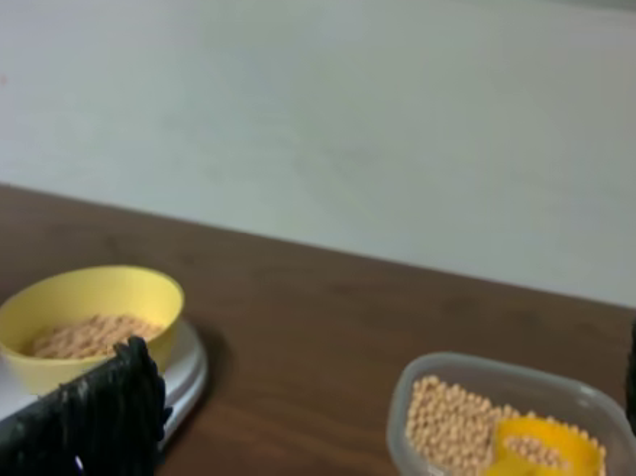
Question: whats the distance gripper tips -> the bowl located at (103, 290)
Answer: Distance from the claw tips to the bowl located at (103, 290) is estimated at 14.4 in.

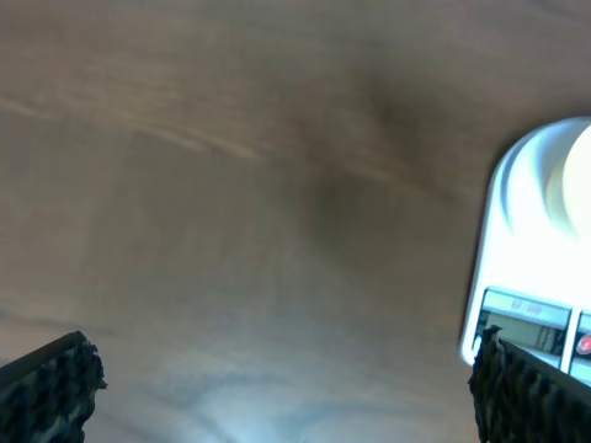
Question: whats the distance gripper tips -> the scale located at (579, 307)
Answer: Distance from the claw tips to the scale is estimated at 12.4 in.

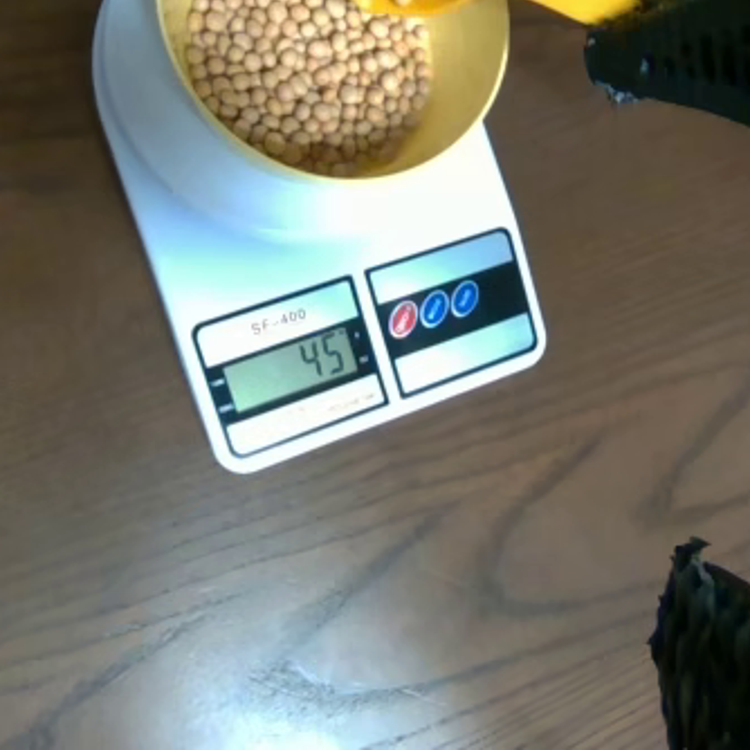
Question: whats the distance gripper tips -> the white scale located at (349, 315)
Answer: Distance from the claw tips to the white scale is estimated at 8.0 in.

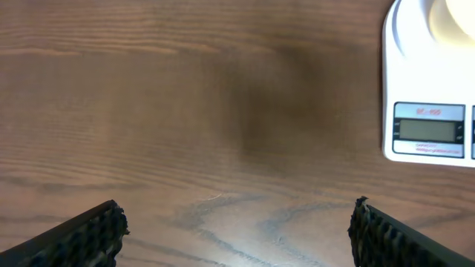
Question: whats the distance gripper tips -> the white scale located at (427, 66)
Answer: Distance from the claw tips to the white scale is estimated at 10.5 in.

